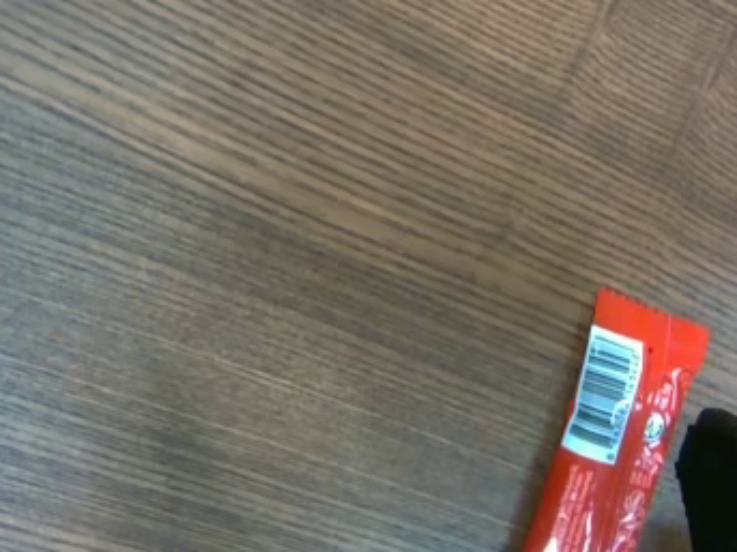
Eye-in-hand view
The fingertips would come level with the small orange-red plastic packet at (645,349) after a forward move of 7.7 cm.
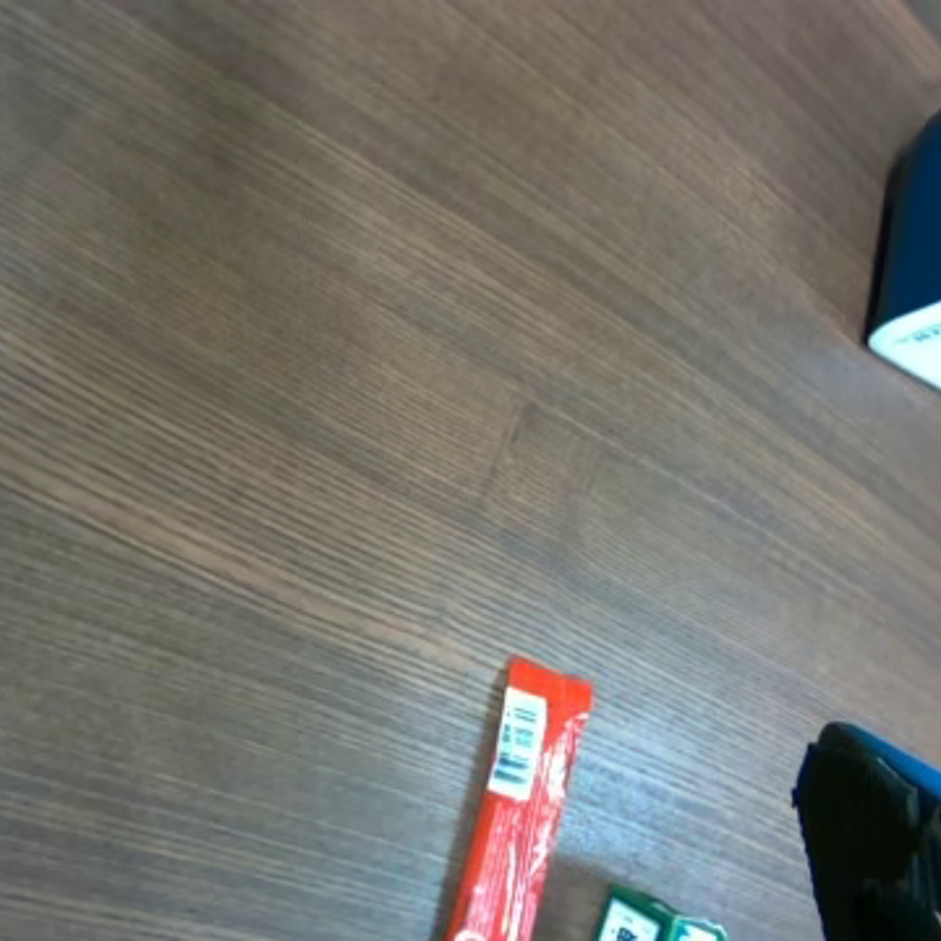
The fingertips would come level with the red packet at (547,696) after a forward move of 15.2 cm.
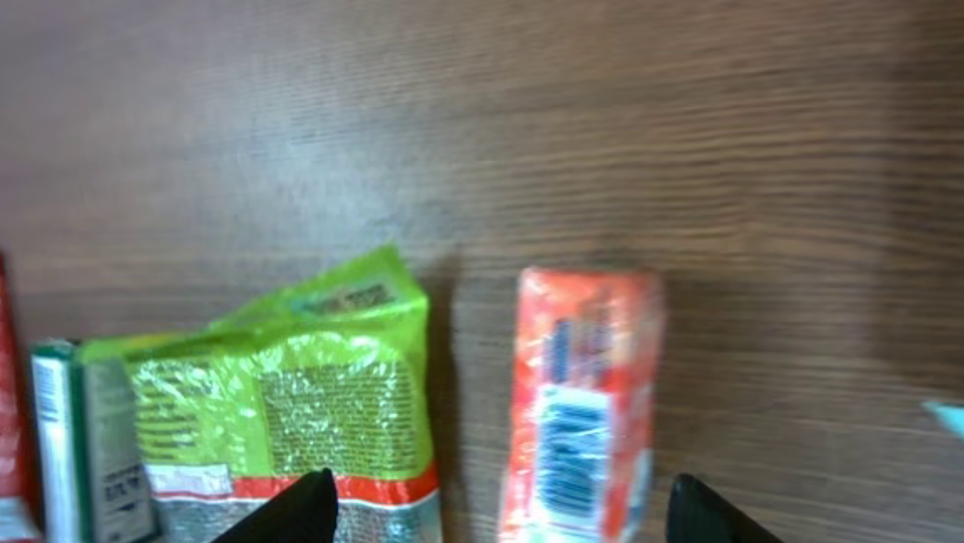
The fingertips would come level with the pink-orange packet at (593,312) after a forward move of 3.4 cm.
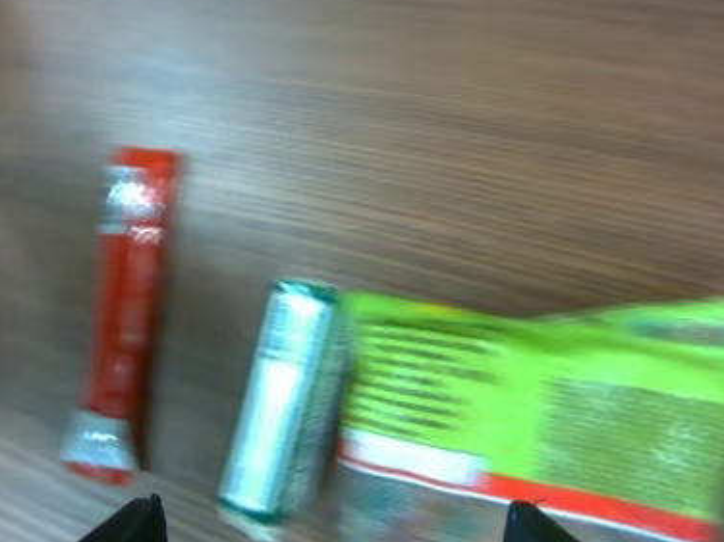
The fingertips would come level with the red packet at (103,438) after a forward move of 15.7 cm.
